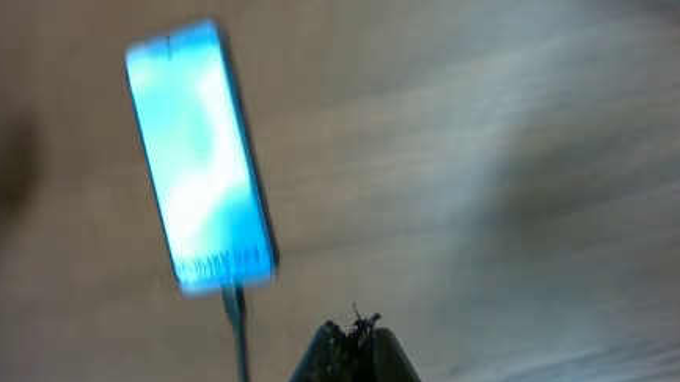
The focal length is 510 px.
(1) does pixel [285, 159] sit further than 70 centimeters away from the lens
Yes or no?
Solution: No.
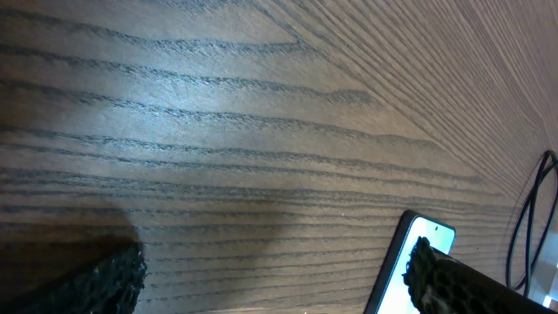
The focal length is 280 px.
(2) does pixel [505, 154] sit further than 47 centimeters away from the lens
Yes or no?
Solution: No.
